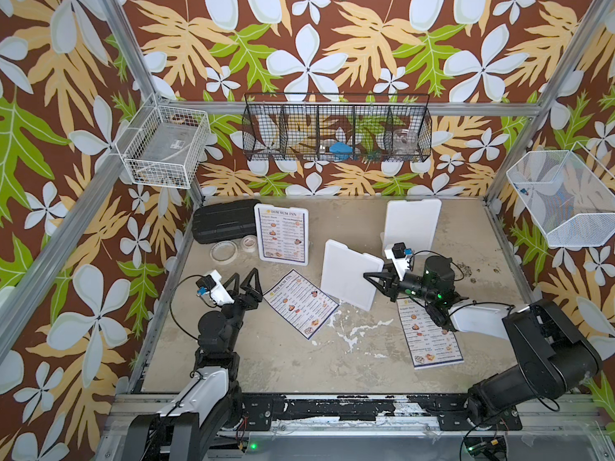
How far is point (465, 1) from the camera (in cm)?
74.5
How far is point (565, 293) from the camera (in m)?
0.870
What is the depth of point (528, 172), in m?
1.041
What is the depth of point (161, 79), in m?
0.899
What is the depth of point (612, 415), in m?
0.721
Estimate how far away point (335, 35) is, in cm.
80.3
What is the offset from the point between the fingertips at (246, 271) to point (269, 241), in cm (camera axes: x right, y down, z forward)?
3.1, -7.2, 16.8
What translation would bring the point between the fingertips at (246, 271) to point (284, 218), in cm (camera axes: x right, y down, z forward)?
8.6, -14.6, 10.8
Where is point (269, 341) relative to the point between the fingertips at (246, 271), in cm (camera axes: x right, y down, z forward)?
5.0, 21.0, 5.8
